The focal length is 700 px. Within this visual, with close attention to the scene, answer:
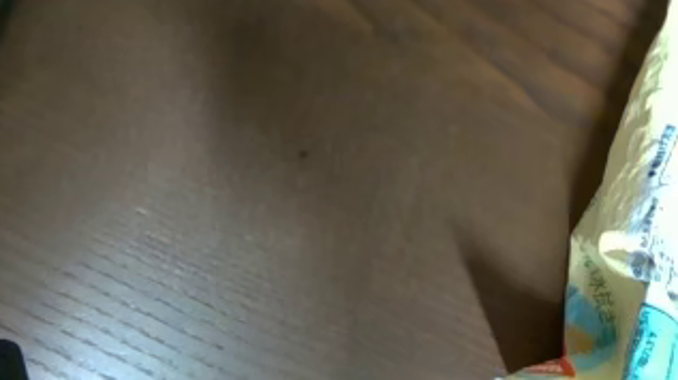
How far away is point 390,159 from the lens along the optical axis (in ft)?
0.889

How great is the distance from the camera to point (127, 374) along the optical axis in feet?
0.847

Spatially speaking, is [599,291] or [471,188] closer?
[599,291]

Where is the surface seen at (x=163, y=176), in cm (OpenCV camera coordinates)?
(-6.4, -0.6, 25.9)

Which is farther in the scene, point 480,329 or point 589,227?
point 480,329

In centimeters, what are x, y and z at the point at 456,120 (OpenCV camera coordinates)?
(4.7, -2.8, 27.5)

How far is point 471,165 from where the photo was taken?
0.906 feet

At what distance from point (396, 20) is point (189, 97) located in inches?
3.38

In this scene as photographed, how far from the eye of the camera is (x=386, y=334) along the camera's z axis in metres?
0.272

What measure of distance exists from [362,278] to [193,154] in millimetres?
79

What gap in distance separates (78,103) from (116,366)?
96mm

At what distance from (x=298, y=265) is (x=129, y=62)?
9.8 cm

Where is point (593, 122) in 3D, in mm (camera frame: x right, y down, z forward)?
(106, -28, 284)

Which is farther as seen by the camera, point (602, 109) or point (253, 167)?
point (602, 109)

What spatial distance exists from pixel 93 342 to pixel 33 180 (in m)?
0.062

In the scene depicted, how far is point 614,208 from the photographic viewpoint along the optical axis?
0.238 meters

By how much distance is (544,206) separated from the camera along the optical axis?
281 millimetres

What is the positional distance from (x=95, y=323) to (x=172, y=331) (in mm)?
27

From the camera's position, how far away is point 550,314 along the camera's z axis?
0.282m

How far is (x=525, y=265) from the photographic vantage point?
0.919ft

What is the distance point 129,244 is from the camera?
25.7cm
